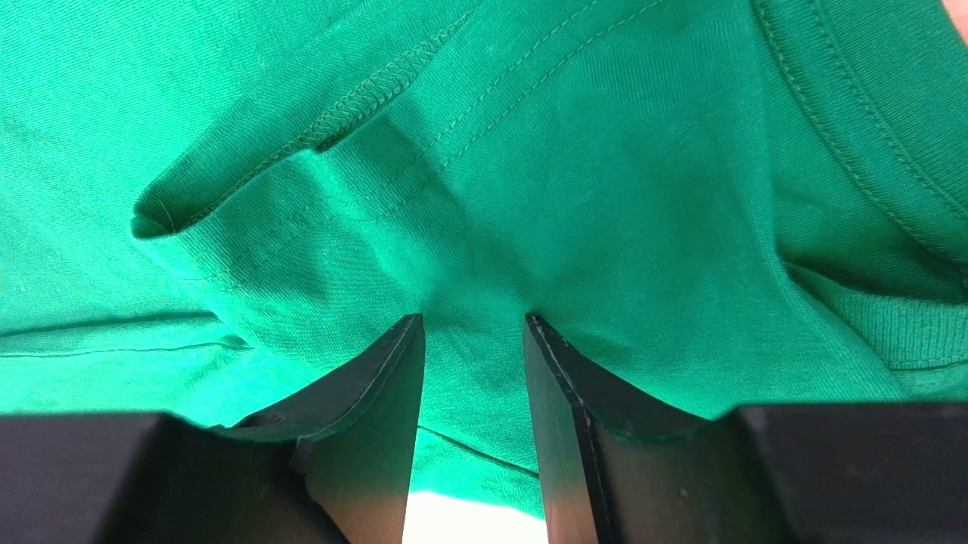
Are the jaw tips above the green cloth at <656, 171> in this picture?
No.

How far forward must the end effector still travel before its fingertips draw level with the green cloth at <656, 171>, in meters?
Looks like 0.013 meters.

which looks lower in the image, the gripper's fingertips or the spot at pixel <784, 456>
In the image, the spot at pixel <784, 456> appears lower than the gripper's fingertips.

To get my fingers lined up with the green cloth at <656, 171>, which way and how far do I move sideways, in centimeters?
Close to 4.4 centimeters to the right.

